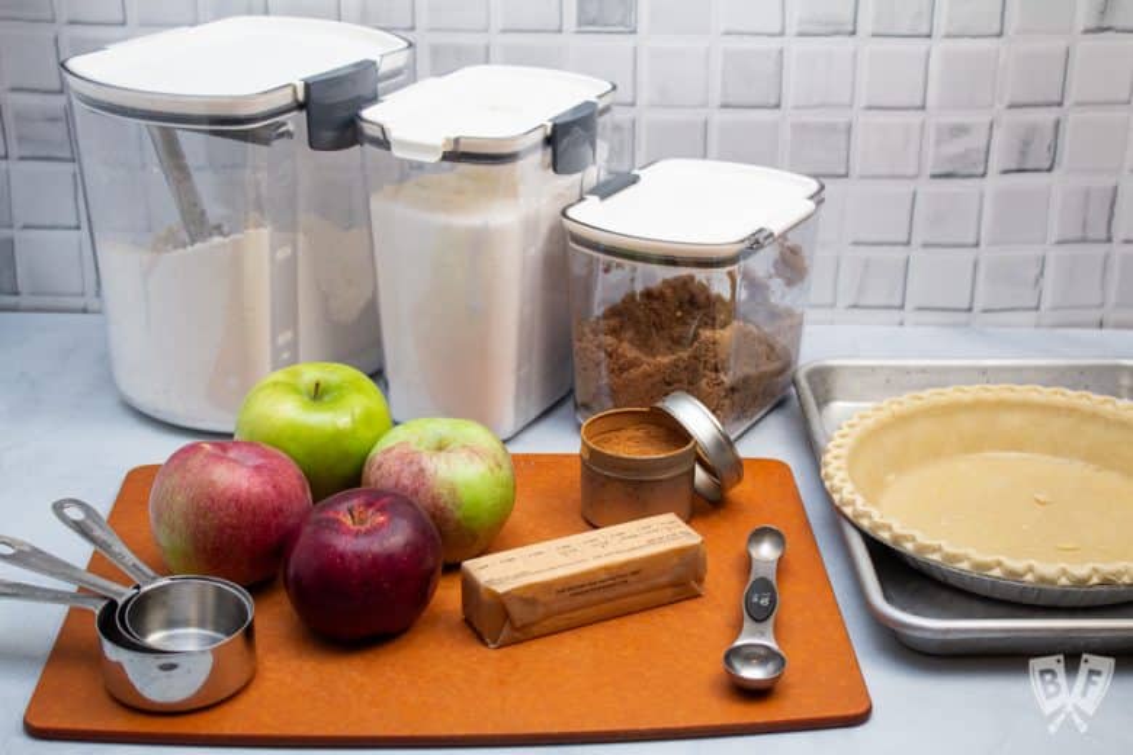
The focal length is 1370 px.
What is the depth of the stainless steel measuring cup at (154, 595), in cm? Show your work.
Edges: (52, 510), (252, 620)
Actual size ~ 13.9 cm
Apparent size = sqrt((252 - 52)**2 + (620 - 510)**2) = 228 px
Distance = focal length * actual size / apparent size = 1370 * 13.9 / 228 = 83.5 cm
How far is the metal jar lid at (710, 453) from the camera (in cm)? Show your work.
Edges: (674, 391), (723, 498)
Actual size ~ 8.4 cm
Apparent size = sqrt((723 - 674)**2 + (498 - 391)**2) = 118 px
Distance = focal length * actual size / apparent size = 1370 * 8.4 / 118 = 97.5 cm
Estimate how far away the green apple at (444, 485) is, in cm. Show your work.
Edges: (394, 425), (501, 530)
Actual size ~ 10.1 cm
Apparent size = sqrt((501 - 394)**2 + (530 - 425)**2) = 150 px
Distance = focal length * actual size / apparent size = 1370 * 10.1 / 150 = 92.2 cm
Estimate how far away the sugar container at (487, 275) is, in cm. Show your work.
Edges: (501, 64), (503, 438)
Actual size ~ 28.5 cm
Apparent size = sqrt((503 - 501)**2 + (438 - 64)**2) = 374 px
Distance = focal length * actual size / apparent size = 1370 * 28.5 / 374 = 104.4 cm
